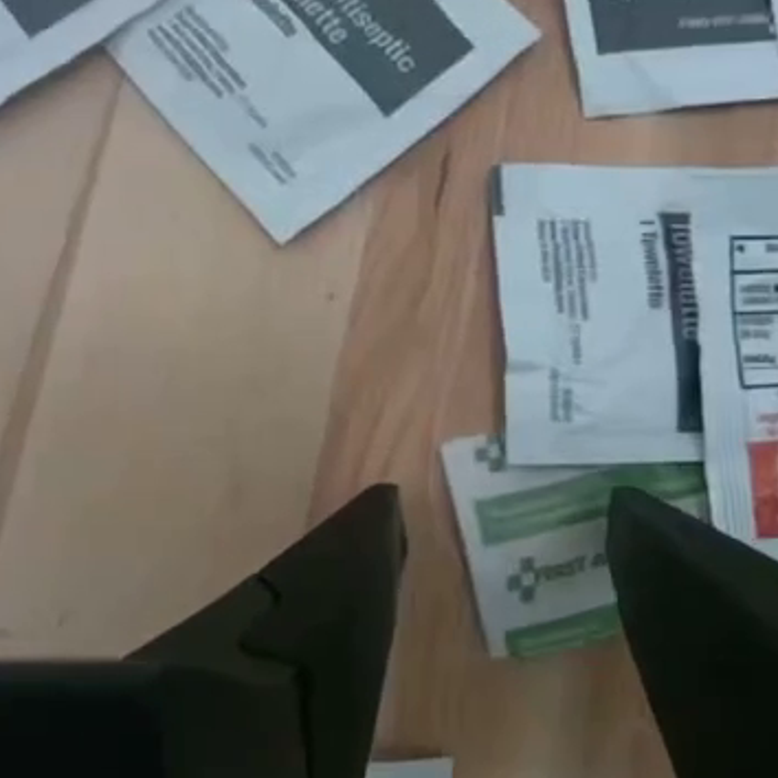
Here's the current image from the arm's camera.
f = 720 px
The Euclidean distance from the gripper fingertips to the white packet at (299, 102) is 6.5 centimeters.
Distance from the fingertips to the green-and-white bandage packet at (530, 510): 1.9 centimeters.
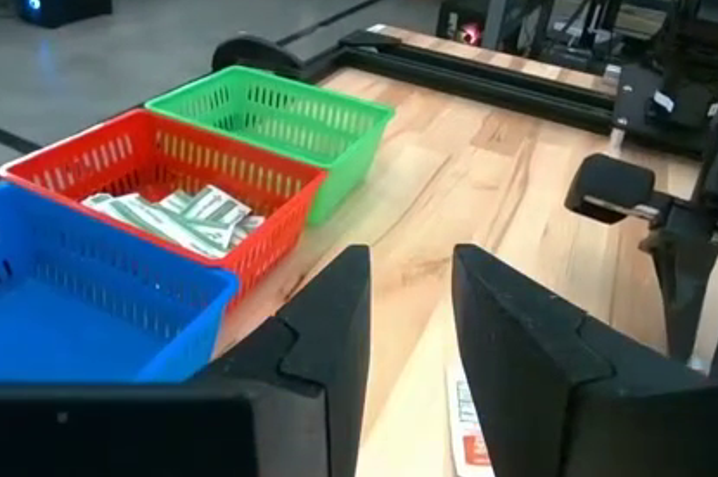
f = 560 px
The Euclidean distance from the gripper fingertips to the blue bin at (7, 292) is 28.3 centimeters.
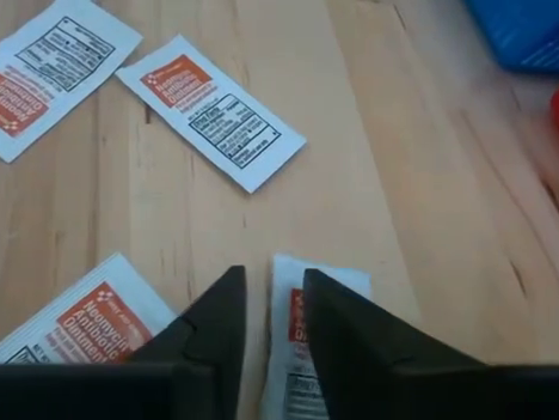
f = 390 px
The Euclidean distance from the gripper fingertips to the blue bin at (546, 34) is 16.3 centimeters.
